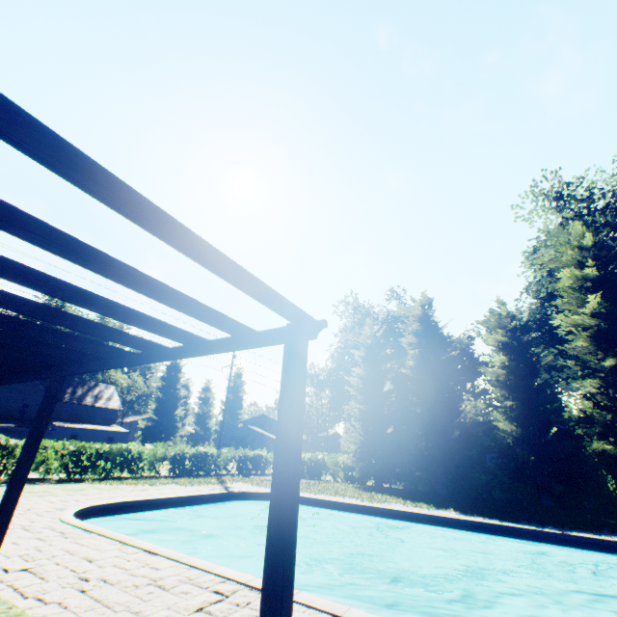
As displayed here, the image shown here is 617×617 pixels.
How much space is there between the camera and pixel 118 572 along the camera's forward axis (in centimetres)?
505

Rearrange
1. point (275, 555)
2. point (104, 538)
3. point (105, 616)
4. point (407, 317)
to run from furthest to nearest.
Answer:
point (407, 317) > point (104, 538) > point (105, 616) > point (275, 555)

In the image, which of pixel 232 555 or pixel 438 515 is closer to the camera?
pixel 438 515

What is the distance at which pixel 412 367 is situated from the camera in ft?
72.3

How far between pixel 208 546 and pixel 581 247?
2734cm

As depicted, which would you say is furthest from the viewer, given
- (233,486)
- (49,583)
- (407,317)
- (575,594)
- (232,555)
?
(407,317)

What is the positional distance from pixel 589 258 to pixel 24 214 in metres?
26.2

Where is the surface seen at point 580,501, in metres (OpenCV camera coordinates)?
(15.38, 10.92, 17.42)

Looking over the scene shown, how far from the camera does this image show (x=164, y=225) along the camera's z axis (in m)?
1.82

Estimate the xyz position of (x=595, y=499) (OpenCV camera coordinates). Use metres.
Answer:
(15.92, 10.62, 17.12)

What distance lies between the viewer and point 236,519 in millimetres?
14883

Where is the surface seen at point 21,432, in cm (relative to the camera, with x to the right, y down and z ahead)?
(-3864, 1669, 4156)

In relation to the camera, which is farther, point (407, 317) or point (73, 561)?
point (407, 317)

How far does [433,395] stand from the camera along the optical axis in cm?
2098

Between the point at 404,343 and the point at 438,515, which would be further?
the point at 404,343

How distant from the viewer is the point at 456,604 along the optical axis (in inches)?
416

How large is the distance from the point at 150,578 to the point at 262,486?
14669 mm

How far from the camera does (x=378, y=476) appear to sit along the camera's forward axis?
824 inches

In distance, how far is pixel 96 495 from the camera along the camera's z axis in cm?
1203

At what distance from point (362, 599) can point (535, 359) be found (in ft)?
50.7

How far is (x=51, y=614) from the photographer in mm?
3732

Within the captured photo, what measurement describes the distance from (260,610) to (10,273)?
306 cm

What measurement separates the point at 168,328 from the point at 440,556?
1373 cm
